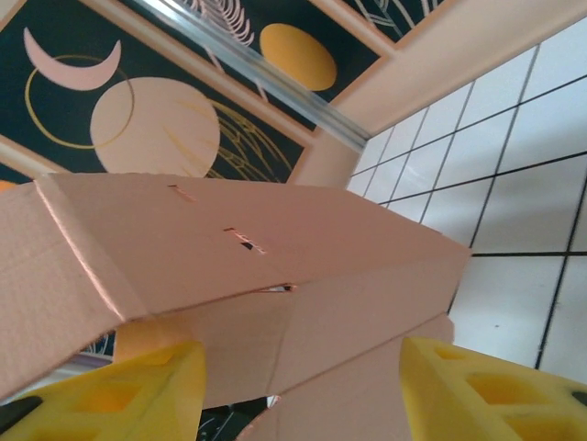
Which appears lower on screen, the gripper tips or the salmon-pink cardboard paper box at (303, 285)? the gripper tips
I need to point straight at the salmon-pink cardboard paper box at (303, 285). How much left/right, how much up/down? right: 0.1 centimeters, up: 0.9 centimeters
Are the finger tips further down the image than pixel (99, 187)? yes
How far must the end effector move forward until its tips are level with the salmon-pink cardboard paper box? 1.9 centimeters
